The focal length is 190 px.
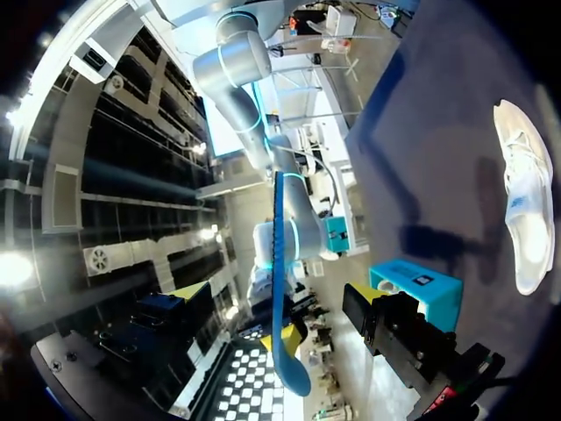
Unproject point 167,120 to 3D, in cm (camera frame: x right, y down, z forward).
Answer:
(-315.7, -268.0, 408.3)

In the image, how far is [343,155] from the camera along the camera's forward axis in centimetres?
266.8

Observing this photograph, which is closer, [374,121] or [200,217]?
[374,121]

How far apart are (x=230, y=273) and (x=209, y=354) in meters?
3.17

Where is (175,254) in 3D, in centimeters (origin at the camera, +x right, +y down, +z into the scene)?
(-268.7, 103.9, 422.5)

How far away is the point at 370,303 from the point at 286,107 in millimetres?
4030

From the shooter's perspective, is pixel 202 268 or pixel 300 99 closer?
pixel 300 99

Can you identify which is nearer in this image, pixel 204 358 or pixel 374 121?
pixel 374 121

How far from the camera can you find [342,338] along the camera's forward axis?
4481 mm

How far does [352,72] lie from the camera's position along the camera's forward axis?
1653 mm

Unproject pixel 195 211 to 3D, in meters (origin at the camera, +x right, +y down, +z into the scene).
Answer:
(-2.579, -0.095, 5.368)

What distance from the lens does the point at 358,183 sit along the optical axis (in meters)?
0.93

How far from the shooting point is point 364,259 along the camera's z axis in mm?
2902

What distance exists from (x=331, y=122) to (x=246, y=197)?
4135 mm

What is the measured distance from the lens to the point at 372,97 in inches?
21.01

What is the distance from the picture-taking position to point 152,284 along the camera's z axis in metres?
3.20

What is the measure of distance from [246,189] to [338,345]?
626.8 cm

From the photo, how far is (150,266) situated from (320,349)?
6.32 meters

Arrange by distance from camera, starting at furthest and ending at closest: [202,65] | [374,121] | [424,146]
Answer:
[374,121]
[424,146]
[202,65]

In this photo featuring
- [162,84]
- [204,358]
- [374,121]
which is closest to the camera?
[374,121]

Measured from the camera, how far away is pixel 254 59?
0.902 feet

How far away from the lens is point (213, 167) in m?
6.27

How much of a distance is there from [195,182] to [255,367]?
6.50 meters
